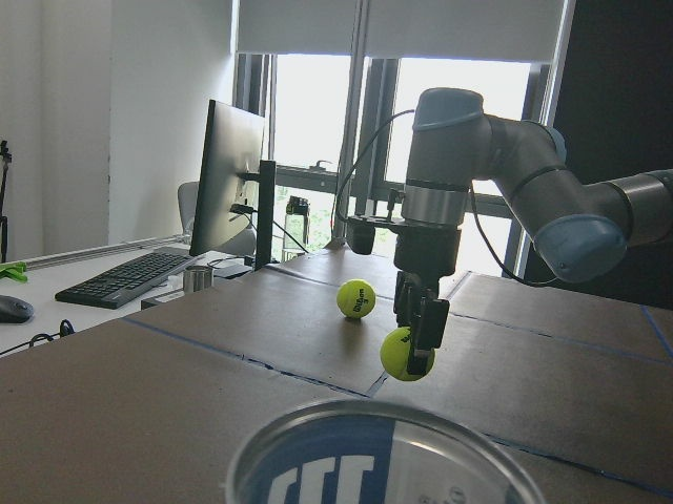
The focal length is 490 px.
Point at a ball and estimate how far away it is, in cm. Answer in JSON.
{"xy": [355, 298], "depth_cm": 82.1}
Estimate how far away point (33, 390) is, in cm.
51.9
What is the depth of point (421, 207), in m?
0.501
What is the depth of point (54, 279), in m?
1.185
